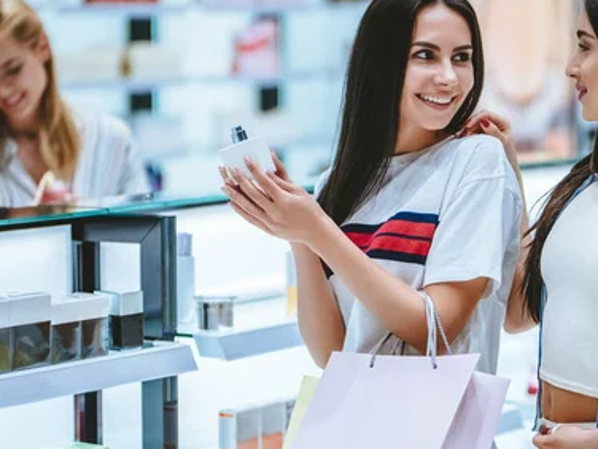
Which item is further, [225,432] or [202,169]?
[202,169]

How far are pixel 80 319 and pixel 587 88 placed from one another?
3.32 feet

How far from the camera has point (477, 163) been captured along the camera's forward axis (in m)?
3.54

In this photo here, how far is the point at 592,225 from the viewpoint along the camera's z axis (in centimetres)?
343

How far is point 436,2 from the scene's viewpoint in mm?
3624

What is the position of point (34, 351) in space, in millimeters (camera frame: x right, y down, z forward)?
(-418, 199, 3832)

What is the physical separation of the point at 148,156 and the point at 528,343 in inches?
259

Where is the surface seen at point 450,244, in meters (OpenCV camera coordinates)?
(0.21, 0.03, 3.43)

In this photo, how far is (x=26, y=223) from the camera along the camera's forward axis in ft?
13.3

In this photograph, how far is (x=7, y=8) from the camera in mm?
9389

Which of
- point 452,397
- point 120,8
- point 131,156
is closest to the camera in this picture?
point 452,397

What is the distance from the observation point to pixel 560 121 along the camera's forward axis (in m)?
13.1

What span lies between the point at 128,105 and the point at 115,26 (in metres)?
0.44

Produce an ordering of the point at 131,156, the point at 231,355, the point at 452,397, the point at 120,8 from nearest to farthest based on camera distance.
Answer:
the point at 452,397, the point at 231,355, the point at 131,156, the point at 120,8

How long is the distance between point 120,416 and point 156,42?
8.45m

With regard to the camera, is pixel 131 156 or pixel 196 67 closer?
pixel 131 156

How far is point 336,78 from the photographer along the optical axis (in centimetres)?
1422

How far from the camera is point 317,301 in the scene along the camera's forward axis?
3.63 meters

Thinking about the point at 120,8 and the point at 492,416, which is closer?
the point at 492,416

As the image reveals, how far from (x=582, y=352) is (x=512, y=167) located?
0.48 m

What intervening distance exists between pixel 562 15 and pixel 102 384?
9.37 meters

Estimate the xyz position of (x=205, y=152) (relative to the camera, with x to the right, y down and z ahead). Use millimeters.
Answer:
(-510, -397, 13291)

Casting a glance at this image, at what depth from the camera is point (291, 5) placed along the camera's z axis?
13505 mm
